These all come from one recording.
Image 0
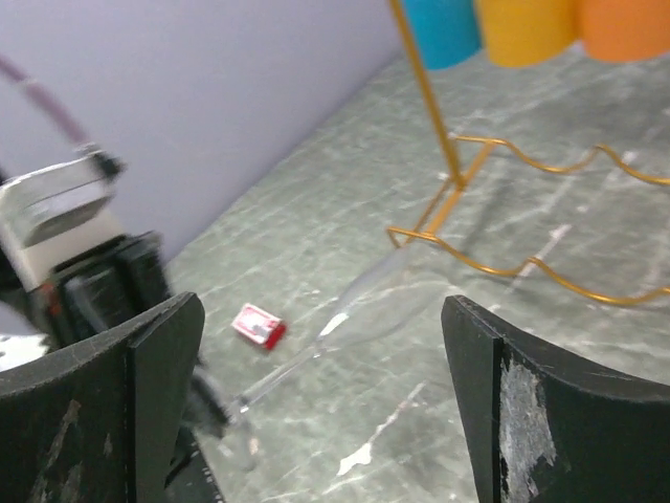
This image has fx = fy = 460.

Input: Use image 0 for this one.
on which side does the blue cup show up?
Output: right
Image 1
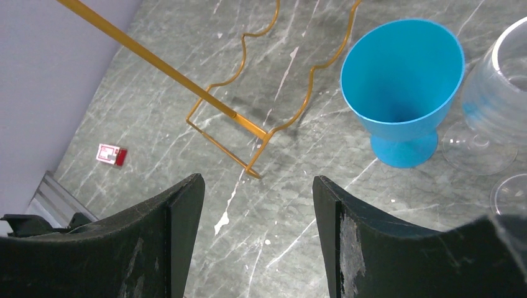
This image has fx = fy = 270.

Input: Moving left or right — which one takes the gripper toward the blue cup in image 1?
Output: right
